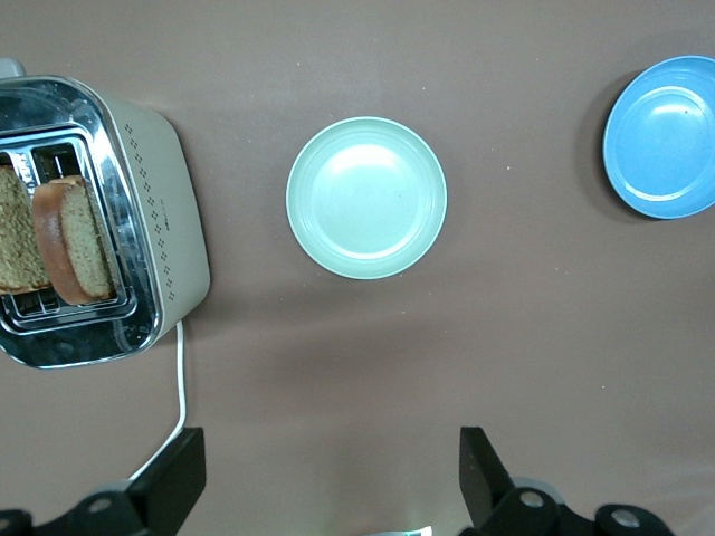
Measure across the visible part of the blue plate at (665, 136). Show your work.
True size ≈ 19.0 cm
Edge pixels: (658, 63), (658, 218)
Apparent size = 218 - 63 = 155 px
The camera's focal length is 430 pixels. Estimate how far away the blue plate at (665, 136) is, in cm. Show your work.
Depth = focal length * true size / apparent size = 430 * 19.0 / 155 = 52.7 cm
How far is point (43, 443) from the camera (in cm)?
59.7
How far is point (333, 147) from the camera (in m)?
0.529
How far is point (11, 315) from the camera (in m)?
0.379
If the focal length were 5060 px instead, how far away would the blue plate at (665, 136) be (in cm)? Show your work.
Depth = focal length * true size / apparent size = 5060 * 19.0 / 155 = 620.3 cm
